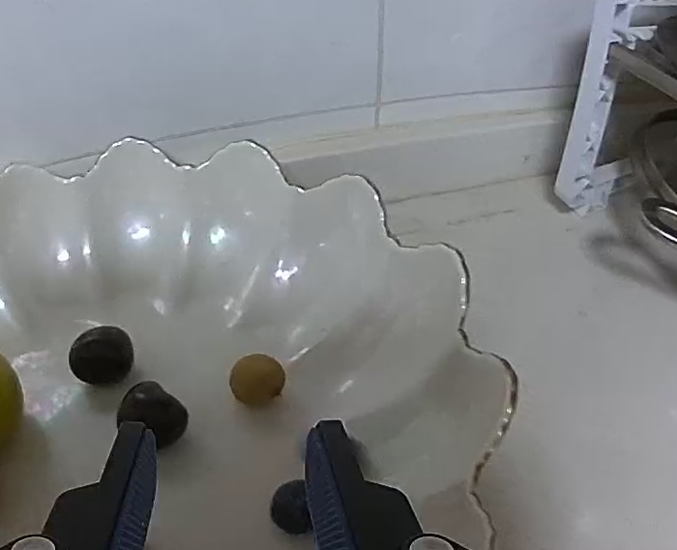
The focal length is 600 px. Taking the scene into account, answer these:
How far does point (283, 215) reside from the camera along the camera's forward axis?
286 mm

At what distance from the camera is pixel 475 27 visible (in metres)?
0.34

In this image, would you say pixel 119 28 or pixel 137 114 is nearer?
pixel 119 28

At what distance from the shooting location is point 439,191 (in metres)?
0.40

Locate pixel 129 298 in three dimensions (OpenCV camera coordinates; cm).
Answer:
(-10.6, 1.2, 29.1)

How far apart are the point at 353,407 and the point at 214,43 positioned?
0.19 m

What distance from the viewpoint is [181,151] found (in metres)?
0.32

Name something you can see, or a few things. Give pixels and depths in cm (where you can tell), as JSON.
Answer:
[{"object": "blueberry", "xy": [292, 506]}, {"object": "white scalloped plate", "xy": [174, 214], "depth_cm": 29.5}]

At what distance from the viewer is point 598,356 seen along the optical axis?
298mm

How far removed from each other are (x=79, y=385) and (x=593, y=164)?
32.4cm

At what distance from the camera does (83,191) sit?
28.6 centimetres

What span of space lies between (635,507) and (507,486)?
0.07 metres

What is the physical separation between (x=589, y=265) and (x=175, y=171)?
25.3 centimetres

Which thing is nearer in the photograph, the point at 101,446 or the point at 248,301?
the point at 101,446

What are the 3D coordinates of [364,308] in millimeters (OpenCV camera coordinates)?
(11, 15, 258)

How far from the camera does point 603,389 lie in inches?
11.08

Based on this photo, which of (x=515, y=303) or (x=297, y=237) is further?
(x=515, y=303)

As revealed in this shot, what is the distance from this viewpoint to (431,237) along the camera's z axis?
1.190 ft
